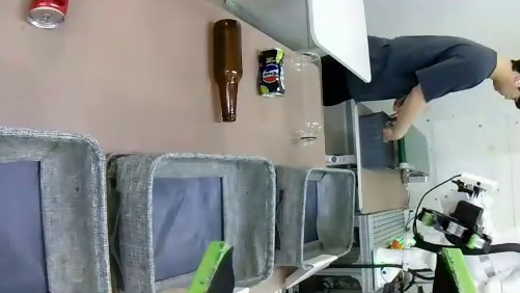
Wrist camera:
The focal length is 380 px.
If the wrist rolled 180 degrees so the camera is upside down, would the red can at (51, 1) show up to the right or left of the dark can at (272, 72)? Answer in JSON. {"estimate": "right"}
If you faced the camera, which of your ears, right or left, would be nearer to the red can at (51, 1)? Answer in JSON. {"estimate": "right"}
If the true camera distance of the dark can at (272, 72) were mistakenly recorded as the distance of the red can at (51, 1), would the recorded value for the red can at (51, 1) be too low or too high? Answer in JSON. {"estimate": "too high"}
